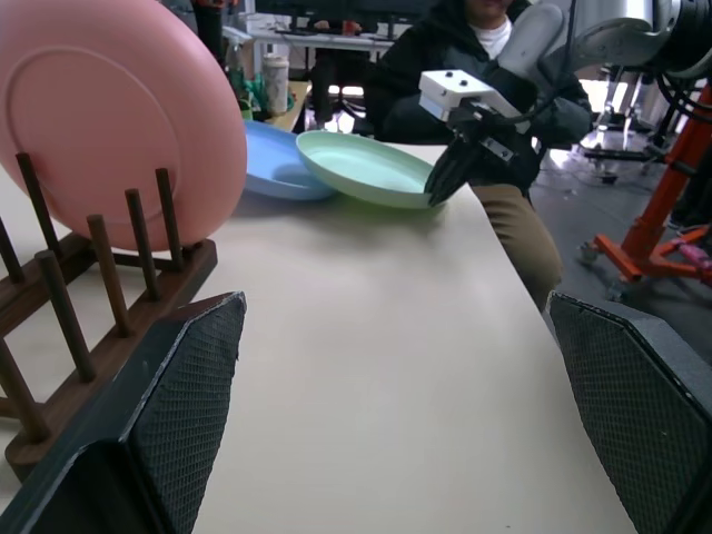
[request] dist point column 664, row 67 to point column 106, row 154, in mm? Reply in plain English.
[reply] The distance of point column 664, row 67 from point column 106, row 154 is about 469 millimeters.
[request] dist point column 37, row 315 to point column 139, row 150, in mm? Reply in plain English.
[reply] The distance of point column 37, row 315 from point column 139, row 150 is about 136 millimeters.
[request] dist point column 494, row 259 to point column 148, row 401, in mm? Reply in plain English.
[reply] The distance of point column 494, row 259 from point column 148, row 401 is about 385 millimeters.
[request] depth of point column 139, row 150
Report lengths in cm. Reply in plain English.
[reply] Looking through the camera, point column 139, row 150 is about 30.0 centimeters away.
